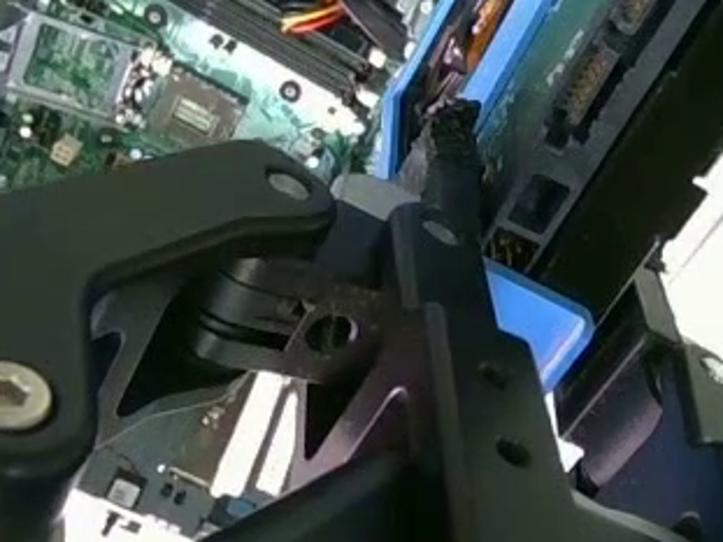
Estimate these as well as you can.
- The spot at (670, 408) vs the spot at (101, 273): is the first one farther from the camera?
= yep
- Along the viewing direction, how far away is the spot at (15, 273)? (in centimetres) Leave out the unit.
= 8.0
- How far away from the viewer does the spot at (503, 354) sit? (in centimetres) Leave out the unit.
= 9.5
